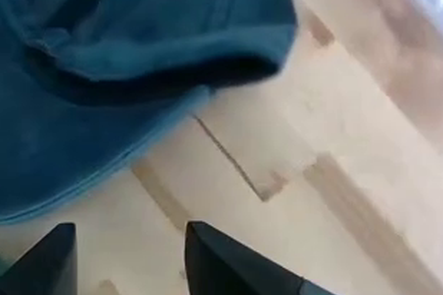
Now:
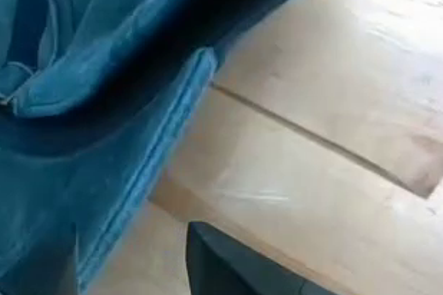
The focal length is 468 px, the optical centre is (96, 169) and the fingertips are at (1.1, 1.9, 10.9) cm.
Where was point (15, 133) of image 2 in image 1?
[47, 75]
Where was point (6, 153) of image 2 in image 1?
[34, 86]
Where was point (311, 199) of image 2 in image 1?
[212, 186]
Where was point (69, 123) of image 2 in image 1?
[92, 86]
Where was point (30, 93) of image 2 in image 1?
[75, 58]
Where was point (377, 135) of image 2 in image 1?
[254, 163]
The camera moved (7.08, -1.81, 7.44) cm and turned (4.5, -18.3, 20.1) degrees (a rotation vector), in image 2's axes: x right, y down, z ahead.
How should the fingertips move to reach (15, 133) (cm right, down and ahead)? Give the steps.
In image 1: (47, 75)
Lens distortion: small
Corrected for the turn = (47, 75) rotated by (-4.5, 18.3, -20.1) degrees = (172, 108)
Shift in x = 172 - 15 = 157 px
Pixels from centre = 172 - 96 = 76 px
Depth = (focal length × move right - pixels from centre × move ahead) / shift = (468 × 7.08 - 76 × 7.44) / 157 = (3313.44 - 565.44) / 157 = 2748 / 157 = 17.5 cm
Right of the camera = (x - centre x) × depth / focal length = (15 - 96) × 17.5 / 468 = -3.0 cm
Down from the camera = (y - centre y) × depth / focal length = (133 - 169) × 17.5 / 468 = -1.3 cm
Offset = (right, down, depth) - fingertips = (-3.0, -1.3, 17.5) - (1.1, 1.9, 10.9) = (-4.1, -3.2, 6.6) cm
Between the fingers? no
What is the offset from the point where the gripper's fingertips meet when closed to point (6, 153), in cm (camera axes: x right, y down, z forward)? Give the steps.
In image 1: (34, 86)
Lens distortion: small
Corrected for the turn = (34, 86) rotated by (-4.5, 18.3, -20.1) degrees = (163, 123)
Shift in x = 163 - 6 = 157 px
Pixels from centre = 163 - 96 = 67 px
Depth = (focal length × move right - pixels from centre × move ahead) / shift = (468 × 7.08 - 67 × 7.44) / 157 = (3313.44 - 498.48) / 157 = 2814.96 / 157 = 17.9 cm
Right of the camera = (x - centre x) × depth / focal length = (6 - 96) × 17.9 / 468 = -3.4 cm
Down from the camera = (y - centre y) × depth / focal length = (153 - 169) × 17.9 / 468 = -0.6 cm
Offset = (right, down, depth) - fingertips = (-3.4, -0.6, 17.9) - (1.1, 1.9, 10.9) = (-4.5, -2.5, 7.0) cm
Between the fingers? no
